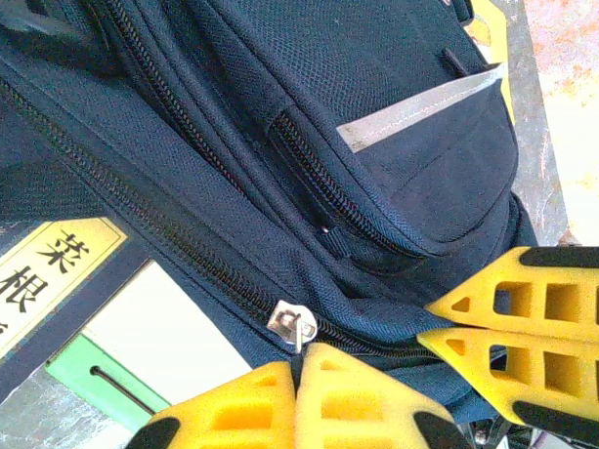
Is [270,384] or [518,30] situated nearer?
[270,384]

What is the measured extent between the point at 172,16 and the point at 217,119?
0.111 feet

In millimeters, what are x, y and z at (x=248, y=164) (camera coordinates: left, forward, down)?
(14, 109, -17)

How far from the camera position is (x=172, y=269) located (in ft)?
0.347

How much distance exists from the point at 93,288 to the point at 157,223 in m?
0.104

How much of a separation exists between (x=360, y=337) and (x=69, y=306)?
135 millimetres

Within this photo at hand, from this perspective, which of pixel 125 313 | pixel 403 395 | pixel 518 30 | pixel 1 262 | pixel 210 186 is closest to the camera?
pixel 403 395

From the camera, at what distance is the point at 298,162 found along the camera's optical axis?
113 mm

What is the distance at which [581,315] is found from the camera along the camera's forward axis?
10.4 cm

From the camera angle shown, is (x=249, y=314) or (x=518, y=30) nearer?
(x=249, y=314)

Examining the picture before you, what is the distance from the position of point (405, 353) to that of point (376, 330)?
0.022m

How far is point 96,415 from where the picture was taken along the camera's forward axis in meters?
0.189

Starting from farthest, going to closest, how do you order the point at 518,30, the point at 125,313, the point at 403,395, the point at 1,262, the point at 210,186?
1. the point at 518,30
2. the point at 125,313
3. the point at 1,262
4. the point at 210,186
5. the point at 403,395

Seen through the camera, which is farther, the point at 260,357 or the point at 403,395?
the point at 260,357

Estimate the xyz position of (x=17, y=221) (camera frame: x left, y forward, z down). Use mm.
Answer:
(117, 156, -1)

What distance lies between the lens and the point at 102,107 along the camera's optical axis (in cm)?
9.9

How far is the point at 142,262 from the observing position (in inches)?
7.54

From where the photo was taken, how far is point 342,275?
0.395ft

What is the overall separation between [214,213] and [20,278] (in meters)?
0.120

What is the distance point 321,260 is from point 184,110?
5.8cm

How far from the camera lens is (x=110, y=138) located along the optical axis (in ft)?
0.316

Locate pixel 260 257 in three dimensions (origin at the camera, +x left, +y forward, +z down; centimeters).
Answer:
(1.0, 10.3, 0.9)

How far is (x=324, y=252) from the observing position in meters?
0.118
